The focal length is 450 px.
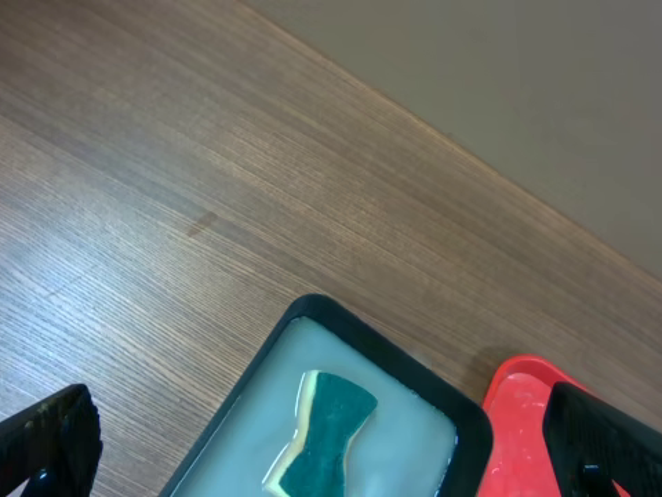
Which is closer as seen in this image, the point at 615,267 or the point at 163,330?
the point at 163,330

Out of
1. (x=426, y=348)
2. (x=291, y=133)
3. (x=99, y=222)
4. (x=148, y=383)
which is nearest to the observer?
(x=148, y=383)

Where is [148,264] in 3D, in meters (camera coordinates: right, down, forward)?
(-0.147, 0.013, 0.356)

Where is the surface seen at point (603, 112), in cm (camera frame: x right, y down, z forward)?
(25.6, -12.8, 42.2)

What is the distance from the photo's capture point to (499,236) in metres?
0.490

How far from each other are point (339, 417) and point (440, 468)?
10.5 centimetres

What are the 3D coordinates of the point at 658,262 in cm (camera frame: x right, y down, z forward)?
(38.1, 1.7, 52.2)

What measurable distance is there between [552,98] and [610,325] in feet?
0.826

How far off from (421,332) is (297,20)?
0.367m

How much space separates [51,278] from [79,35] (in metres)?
0.252

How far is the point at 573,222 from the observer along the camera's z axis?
53.6cm

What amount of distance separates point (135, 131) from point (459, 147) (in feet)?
1.158

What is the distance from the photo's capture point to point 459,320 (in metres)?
0.429

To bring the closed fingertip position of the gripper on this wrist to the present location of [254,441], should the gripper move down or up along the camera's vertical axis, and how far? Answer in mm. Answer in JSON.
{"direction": "down", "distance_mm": 107}

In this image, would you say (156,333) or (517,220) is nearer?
(156,333)

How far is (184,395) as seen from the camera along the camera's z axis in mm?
325

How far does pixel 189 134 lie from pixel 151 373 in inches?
8.68

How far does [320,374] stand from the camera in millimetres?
332

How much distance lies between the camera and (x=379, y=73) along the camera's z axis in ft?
1.660

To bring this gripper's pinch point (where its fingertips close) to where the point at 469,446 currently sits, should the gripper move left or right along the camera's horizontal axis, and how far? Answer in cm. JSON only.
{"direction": "right", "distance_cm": 11.3}

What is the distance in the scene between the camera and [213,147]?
422 mm

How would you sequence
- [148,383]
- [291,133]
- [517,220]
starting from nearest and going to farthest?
1. [148,383]
2. [291,133]
3. [517,220]

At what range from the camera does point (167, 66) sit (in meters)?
0.444

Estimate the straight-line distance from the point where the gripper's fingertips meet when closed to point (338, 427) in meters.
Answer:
0.243

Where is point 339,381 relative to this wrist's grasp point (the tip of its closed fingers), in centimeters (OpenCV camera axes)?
(0.9, 6.5, 23.7)

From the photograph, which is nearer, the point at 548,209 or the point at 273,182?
the point at 273,182

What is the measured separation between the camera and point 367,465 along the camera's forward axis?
0.342 m
